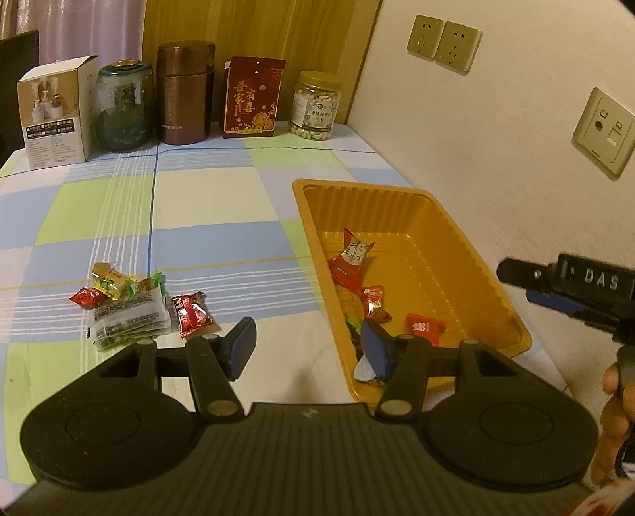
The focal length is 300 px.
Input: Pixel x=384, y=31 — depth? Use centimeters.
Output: 52 cm
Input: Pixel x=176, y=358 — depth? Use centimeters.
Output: 9 cm
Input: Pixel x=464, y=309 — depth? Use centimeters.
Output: 32 cm
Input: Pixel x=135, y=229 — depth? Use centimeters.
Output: 33 cm
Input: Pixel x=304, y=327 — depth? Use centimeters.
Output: 28 cm
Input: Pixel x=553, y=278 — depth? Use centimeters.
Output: 13 cm
